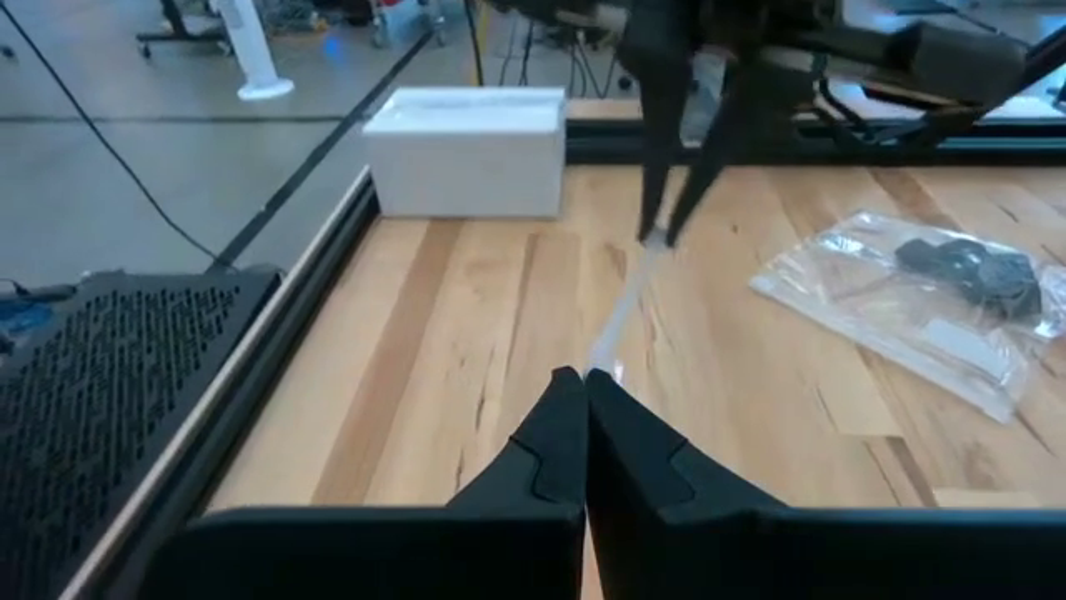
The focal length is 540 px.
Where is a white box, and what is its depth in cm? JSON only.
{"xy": [467, 150], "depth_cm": 42.8}
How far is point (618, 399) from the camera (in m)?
0.090
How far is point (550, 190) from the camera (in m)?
0.448
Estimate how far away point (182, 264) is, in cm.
173.3
